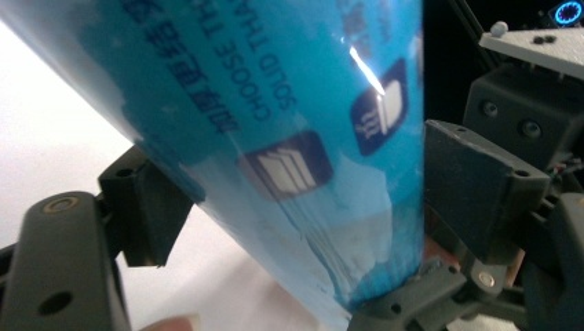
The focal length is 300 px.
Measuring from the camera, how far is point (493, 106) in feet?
0.48

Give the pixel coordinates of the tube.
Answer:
(276, 138)

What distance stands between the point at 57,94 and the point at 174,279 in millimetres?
118

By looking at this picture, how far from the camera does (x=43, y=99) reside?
152 millimetres

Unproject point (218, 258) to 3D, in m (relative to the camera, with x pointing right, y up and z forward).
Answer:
(-0.047, -0.059, 0.189)

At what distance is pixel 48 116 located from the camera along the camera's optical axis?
15.0 centimetres

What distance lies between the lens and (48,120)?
14.9cm

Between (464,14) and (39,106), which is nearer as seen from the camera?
(39,106)

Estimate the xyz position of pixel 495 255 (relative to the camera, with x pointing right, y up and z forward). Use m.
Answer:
(0.058, -0.026, 0.085)

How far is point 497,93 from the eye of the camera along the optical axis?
0.14m

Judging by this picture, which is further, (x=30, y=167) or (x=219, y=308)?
(x=219, y=308)

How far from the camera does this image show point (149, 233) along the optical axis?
0.258ft

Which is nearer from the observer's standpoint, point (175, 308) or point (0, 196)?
point (0, 196)

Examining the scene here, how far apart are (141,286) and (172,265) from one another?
2.1cm

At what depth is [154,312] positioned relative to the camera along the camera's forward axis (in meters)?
0.14

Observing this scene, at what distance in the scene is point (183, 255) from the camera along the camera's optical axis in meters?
0.17

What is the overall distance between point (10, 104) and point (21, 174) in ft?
0.12
